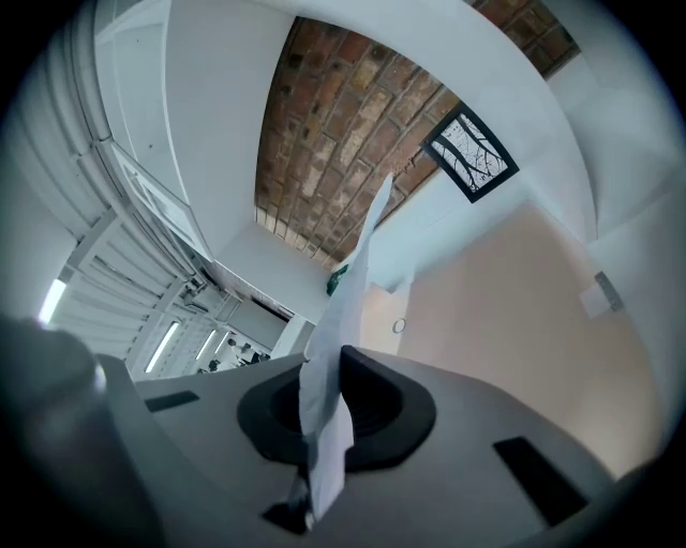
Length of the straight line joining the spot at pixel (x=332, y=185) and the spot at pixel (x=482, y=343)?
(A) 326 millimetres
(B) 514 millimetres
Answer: (B)
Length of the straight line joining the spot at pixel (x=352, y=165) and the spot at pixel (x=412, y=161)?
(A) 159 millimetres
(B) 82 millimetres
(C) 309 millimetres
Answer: (A)
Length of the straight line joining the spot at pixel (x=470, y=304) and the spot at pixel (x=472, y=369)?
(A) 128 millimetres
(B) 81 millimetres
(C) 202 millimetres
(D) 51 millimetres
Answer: (B)
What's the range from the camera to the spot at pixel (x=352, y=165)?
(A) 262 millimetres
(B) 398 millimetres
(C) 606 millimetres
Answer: (B)
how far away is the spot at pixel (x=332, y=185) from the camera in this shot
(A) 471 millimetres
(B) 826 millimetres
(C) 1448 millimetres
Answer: (A)
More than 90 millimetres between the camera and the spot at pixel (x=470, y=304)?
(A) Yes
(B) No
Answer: (A)
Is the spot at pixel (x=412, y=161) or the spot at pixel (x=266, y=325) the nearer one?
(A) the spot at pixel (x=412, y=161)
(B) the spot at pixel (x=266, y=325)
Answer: (A)
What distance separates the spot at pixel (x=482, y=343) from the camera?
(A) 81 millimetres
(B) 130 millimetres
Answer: (B)
